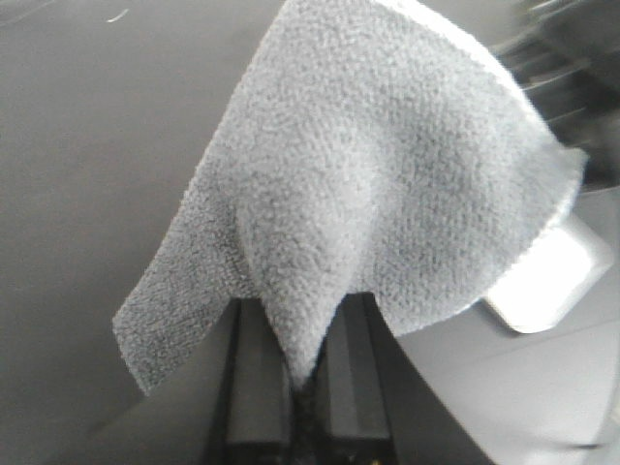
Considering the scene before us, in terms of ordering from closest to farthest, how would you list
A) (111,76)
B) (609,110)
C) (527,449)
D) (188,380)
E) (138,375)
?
(188,380) < (138,375) < (609,110) < (527,449) < (111,76)

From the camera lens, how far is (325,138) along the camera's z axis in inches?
4.41

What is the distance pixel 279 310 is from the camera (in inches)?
3.84

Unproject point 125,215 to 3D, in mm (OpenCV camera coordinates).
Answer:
(-141, 4, 391)

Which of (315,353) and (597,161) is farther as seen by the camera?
(597,161)

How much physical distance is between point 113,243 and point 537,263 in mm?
393

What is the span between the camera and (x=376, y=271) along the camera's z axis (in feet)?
0.442

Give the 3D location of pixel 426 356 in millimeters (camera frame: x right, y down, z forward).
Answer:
(103, 117, 387)

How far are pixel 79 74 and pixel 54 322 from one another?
25.8 cm

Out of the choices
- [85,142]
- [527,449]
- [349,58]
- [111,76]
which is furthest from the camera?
[111,76]

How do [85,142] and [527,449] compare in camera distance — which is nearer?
[527,449]

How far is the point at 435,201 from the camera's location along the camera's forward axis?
128mm

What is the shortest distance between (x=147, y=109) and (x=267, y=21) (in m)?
0.213

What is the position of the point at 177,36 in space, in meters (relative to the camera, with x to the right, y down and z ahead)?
(-0.137, -0.198, 0.545)

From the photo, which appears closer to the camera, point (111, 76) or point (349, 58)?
point (349, 58)

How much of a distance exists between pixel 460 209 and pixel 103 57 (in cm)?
46.6

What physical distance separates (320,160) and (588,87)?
13.5 centimetres

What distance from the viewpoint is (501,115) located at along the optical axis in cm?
12.0

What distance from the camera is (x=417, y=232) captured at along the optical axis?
0.133m

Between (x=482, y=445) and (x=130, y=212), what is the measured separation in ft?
1.068

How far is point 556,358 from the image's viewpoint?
42.0 cm

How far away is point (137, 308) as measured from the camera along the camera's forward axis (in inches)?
5.43

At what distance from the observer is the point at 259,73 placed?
4.71 inches
